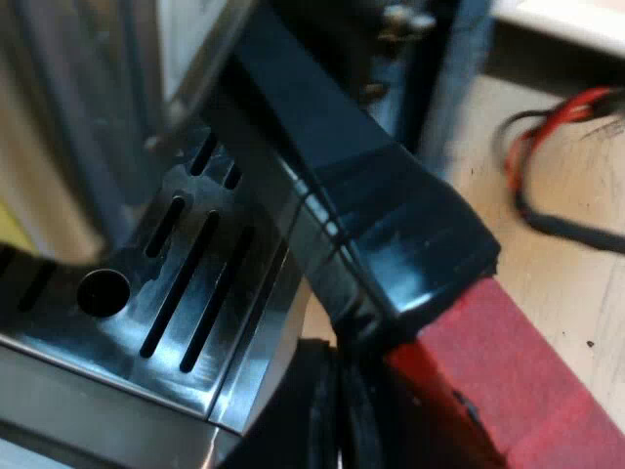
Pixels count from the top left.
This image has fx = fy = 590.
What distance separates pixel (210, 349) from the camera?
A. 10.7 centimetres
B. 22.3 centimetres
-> B
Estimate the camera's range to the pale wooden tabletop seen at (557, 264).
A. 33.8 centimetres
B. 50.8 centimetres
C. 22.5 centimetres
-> A
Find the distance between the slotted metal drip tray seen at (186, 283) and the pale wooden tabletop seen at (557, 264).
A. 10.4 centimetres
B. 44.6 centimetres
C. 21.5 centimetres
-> C
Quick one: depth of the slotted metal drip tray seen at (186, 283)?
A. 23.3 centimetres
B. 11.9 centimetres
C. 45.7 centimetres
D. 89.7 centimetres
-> A
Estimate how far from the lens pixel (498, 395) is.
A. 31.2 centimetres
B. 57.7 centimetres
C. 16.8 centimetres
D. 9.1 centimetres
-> D
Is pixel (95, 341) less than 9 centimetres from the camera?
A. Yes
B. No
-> B
